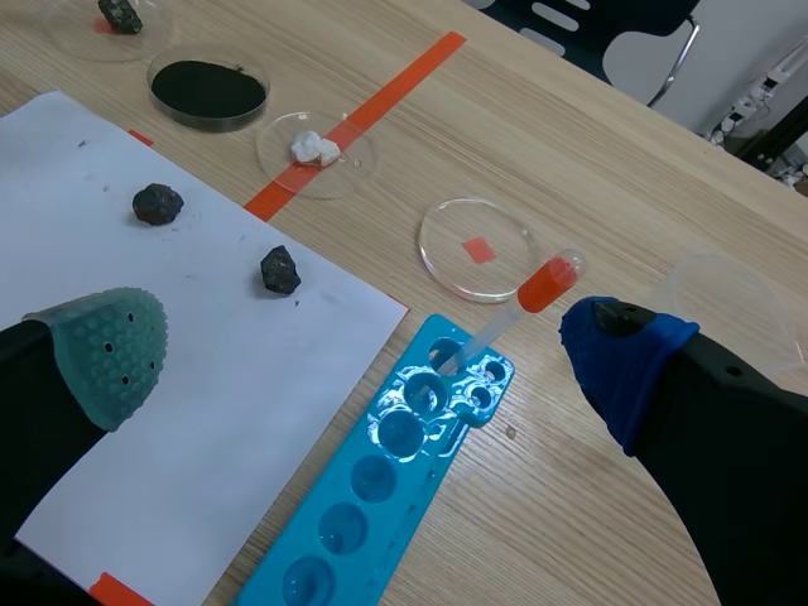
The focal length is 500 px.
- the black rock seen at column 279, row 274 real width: 0.8in
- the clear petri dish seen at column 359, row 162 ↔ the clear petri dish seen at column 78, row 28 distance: 9.7in
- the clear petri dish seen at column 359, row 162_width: 3.6in
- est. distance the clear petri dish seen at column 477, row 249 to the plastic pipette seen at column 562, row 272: 8.2in
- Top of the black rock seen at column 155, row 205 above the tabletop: 0.8in
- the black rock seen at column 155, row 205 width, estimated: 1.1in
